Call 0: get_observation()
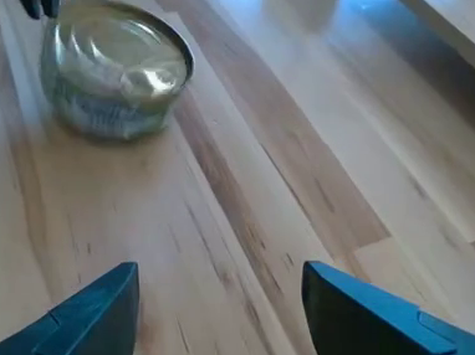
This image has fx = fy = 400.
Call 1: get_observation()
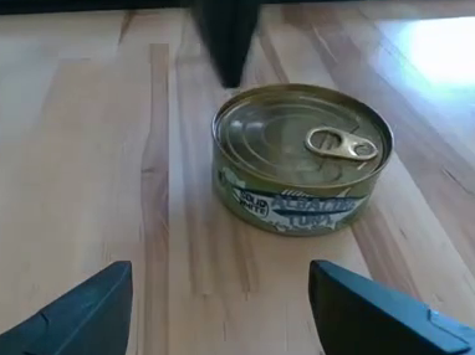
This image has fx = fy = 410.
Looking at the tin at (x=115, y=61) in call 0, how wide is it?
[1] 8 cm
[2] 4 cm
1
